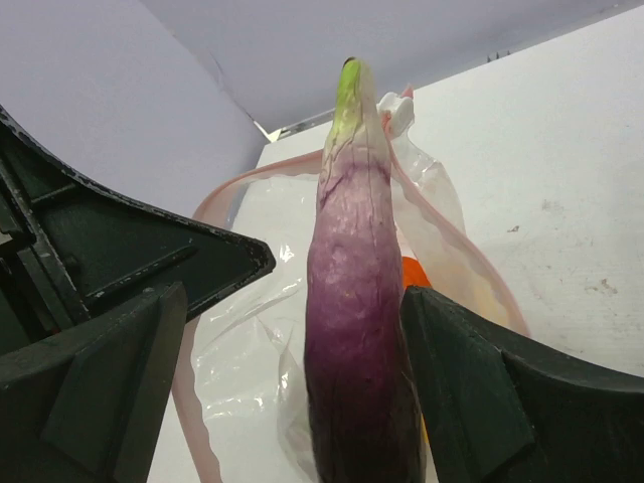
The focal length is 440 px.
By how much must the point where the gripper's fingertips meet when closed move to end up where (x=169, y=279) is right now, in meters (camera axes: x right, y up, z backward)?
(-0.049, 0.003, -0.018)

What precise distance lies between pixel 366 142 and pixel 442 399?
0.276 feet

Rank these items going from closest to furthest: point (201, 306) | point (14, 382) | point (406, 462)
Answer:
point (14, 382)
point (406, 462)
point (201, 306)

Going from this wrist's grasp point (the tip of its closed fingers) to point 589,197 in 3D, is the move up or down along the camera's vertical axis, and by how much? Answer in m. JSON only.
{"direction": "up", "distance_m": 0.057}

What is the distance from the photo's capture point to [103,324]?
0.098 meters

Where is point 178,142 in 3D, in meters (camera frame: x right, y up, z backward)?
(-0.233, 0.161, -0.699)

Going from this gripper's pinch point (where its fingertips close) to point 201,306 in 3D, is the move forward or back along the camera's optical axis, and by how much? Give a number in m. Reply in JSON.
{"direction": "forward", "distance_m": 0.021}

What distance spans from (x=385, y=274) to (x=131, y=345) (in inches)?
3.01

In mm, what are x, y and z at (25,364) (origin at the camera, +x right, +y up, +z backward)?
(-53, -22, -74)

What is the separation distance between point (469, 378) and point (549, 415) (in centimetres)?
3.0

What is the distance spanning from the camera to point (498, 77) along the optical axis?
562 mm

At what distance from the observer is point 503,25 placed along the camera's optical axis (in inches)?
22.61

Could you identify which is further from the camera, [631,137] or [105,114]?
[105,114]

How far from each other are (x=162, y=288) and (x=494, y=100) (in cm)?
52.2

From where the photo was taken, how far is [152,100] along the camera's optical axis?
0.669m

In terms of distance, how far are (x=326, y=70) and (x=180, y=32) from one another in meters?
0.251

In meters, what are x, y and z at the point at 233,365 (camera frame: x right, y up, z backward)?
(-0.111, -0.156, -0.544)

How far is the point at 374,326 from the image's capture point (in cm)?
13.2

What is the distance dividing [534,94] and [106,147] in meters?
0.557

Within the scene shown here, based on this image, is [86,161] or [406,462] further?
[86,161]

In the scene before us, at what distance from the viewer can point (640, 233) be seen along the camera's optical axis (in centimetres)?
35.9

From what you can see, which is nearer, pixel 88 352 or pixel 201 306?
pixel 88 352

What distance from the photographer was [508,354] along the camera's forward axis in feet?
0.278

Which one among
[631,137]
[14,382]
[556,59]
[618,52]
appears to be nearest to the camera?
[14,382]

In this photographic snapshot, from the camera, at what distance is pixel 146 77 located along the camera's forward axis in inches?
26.18

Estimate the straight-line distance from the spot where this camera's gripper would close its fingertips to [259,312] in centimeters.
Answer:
43.6

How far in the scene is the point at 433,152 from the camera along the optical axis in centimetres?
55.5
